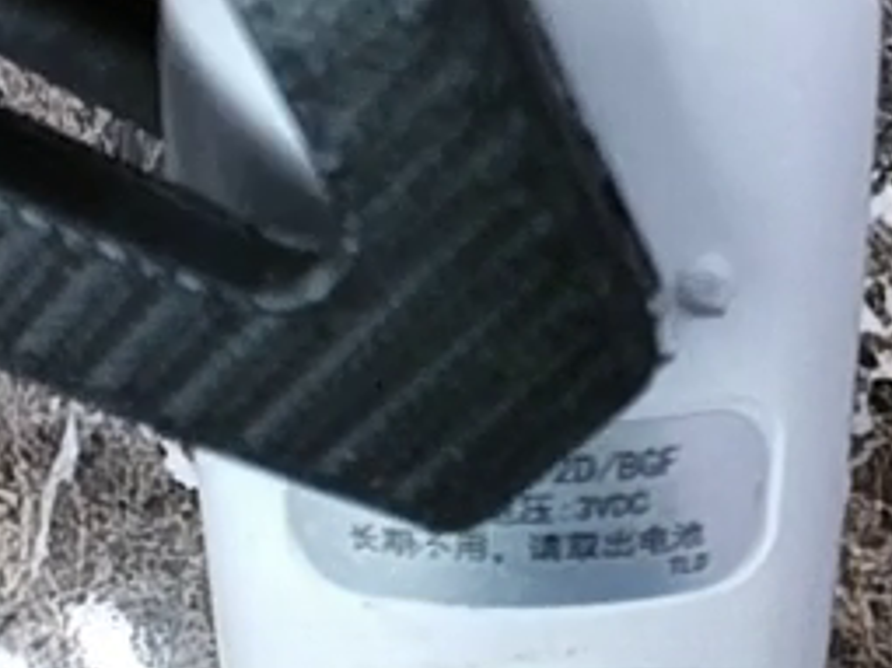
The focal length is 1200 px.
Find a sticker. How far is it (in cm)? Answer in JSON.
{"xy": [659, 512], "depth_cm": 6.9}
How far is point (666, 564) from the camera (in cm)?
6.9
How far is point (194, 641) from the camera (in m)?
0.213
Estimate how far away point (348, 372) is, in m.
0.053
